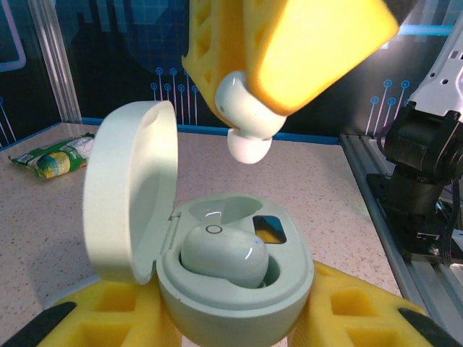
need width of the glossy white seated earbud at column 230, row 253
0.012m.
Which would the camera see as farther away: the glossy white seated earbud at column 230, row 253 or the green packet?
The green packet.
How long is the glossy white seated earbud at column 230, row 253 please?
0.021m.
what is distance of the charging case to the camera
0.050m.
